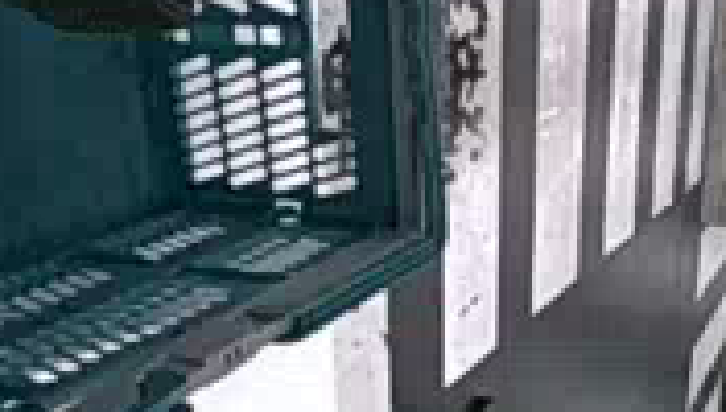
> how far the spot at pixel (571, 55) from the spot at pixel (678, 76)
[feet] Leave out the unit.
6.5
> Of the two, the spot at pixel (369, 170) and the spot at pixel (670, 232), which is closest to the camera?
spot at pixel (369, 170)
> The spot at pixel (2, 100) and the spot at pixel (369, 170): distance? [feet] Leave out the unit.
0.5
